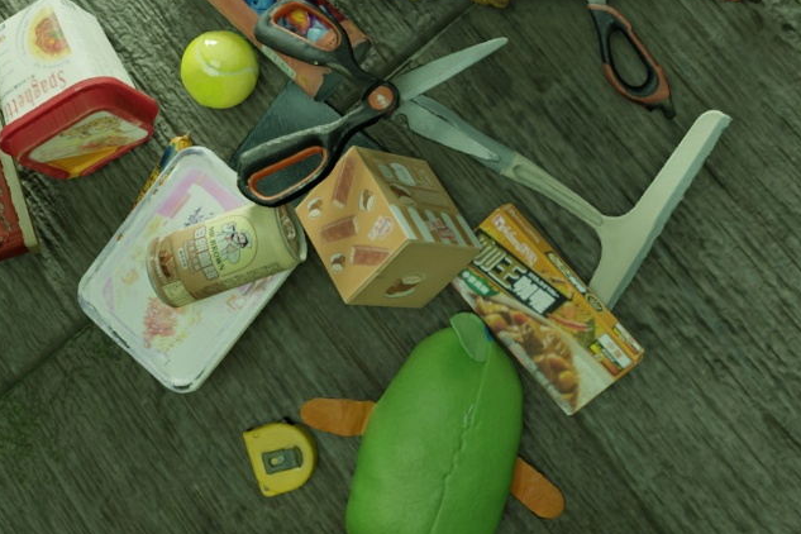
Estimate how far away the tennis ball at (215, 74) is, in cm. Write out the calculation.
Opposite edges: (180, 69), (259, 69)
Physical size ~ 6.6 cm
Size in the image = 259 - 180 = 79 px
Focal length ~ 1160 px
Distance = focal length * physical size / size in the image = 1160 * 6.6 / 79 = 96.9 cm
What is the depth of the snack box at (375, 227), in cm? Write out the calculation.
Opposite edges: (341, 157), (434, 297)
Physical size ~ 12.9 cm
Size in the image = sqrt((434 - 341)**2 + (297 - 157)**2) = 168 px
Distance = focal length * physical size / size in the image = 1160 * 12.9 / 168 = 89.1 cm
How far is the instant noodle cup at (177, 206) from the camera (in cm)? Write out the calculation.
Opposite edges: (233, 171), (104, 333)
Physical size ~ 17.3 cm
Size in the image = sqrt((233 - 104)**2 + (333 - 171)**2) = 207 px
Distance = focal length * physical size / size in the image = 1160 * 17.3 / 207 = 96.9 cm
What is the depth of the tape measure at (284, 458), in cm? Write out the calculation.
Opposite edges: (272, 422), (294, 491)
Physical size ~ 6.0 cm
Size in the image = sqrt((294 - 272)**2 + (491 - 422)**2) = 72 px
Distance = focal length * physical size / size in the image = 1160 * 6.0 / 72 = 96.7 cm
